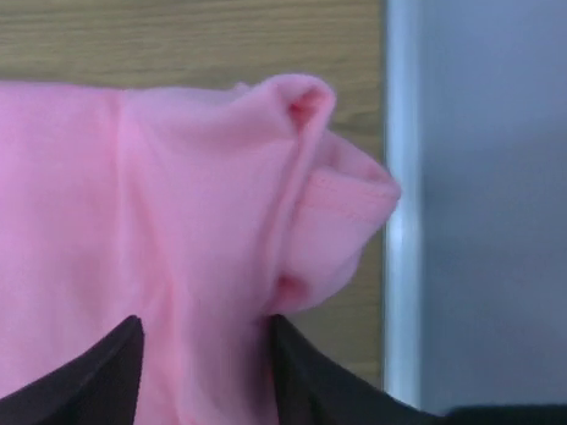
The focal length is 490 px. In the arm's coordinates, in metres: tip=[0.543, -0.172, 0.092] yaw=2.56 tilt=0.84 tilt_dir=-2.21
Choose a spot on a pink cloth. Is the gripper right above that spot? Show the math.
Pink cloth: pixel (12, 216)
Where the gripper would land: (204, 321)
Gap right in the image: about -0.075 m
Gap up in the image: about 0.037 m
Image right, in the arm's axes = (cos(yaw), sin(yaw)) = (cos(2.56), sin(2.56)) = (-0.836, 0.549)
Image up, in the arm's axes = (-sin(yaw), cos(yaw)) = (-0.549, -0.836)
Move = gap right * image right + gap up * image up = -0.075 * (-0.836, 0.549) + 0.037 * (-0.549, -0.836) = (0.042, -0.072) m
Target = tip + move = (0.543, -0.172) + (0.042, -0.072) = (0.585, -0.244) m
Length of the move = sqrt(0.042^2 + (-0.072)^2) = 0.083 m
Lined up (within 0.02 m)? 0.083 >= 0.02, so no
